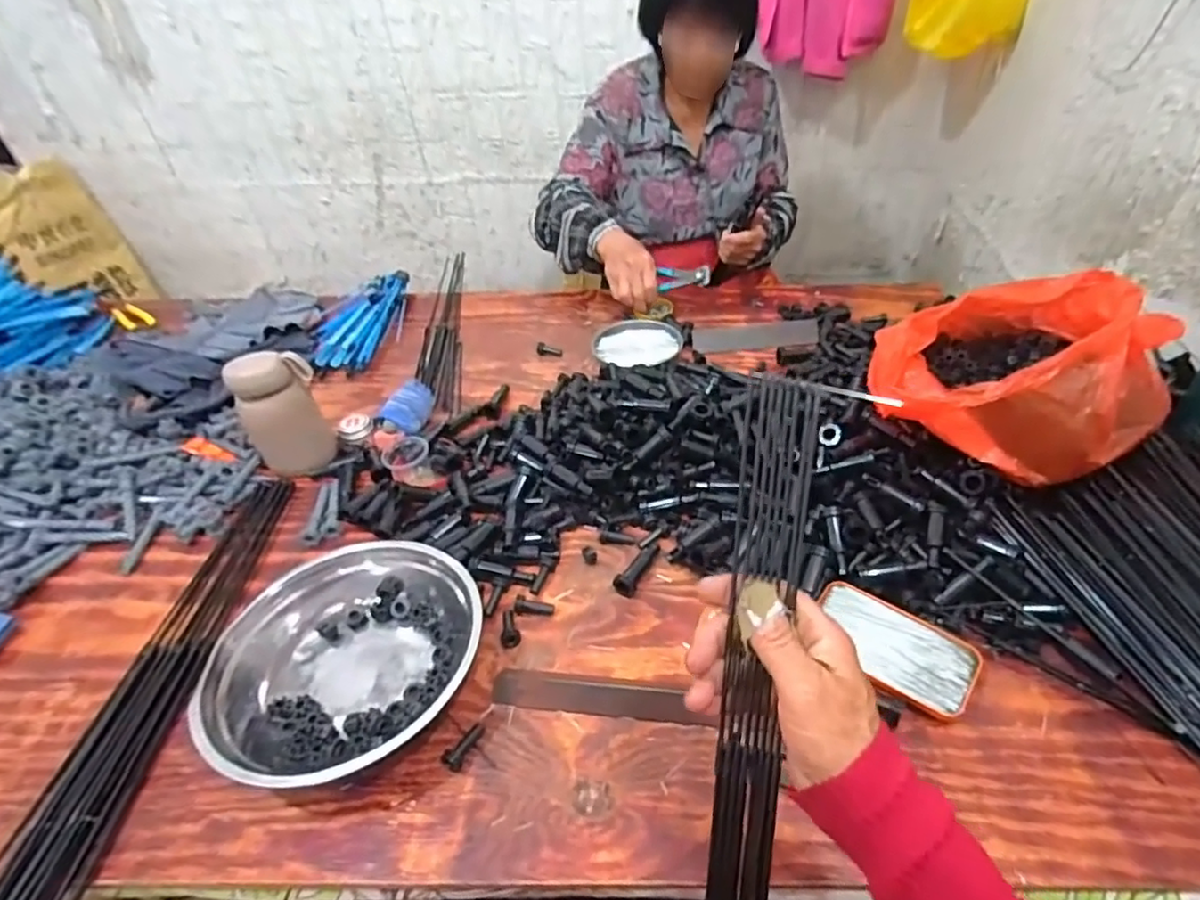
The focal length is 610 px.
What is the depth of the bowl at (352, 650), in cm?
52.6
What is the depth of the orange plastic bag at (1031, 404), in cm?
67.0
